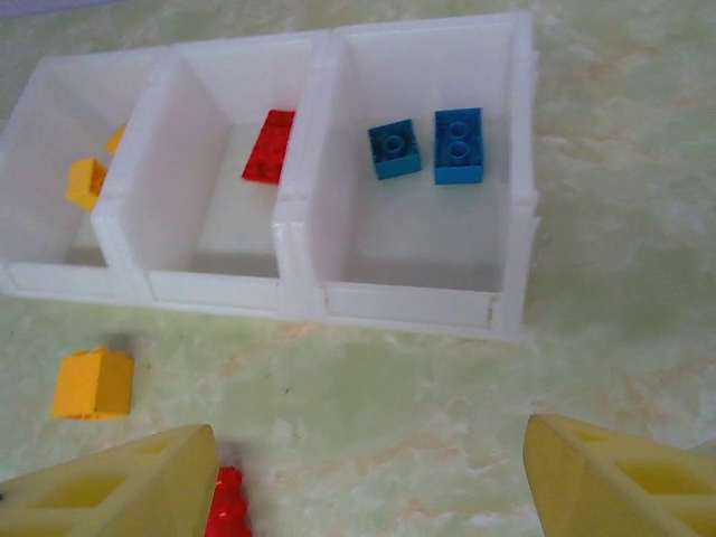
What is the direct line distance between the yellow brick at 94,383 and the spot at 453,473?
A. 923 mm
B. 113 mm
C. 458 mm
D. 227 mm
D.
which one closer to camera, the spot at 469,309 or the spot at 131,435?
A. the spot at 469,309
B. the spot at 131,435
A.
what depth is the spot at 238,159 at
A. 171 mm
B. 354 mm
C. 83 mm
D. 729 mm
B.
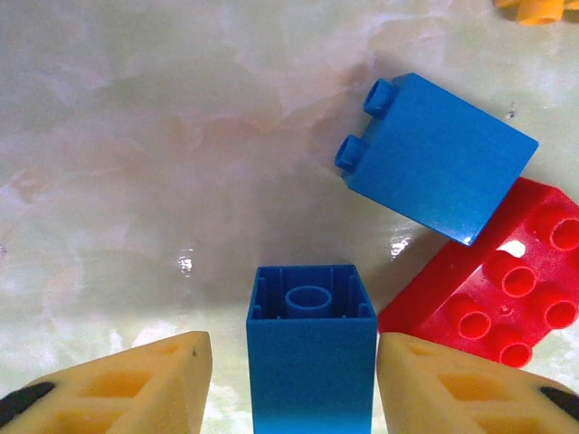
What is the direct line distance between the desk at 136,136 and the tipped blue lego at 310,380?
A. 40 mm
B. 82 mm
B.
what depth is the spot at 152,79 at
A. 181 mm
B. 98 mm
B.
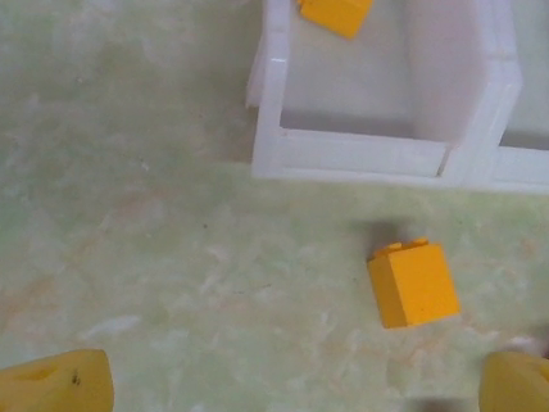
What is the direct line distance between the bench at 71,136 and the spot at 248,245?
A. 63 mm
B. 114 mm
B.
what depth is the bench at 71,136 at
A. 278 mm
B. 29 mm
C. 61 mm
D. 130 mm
A.
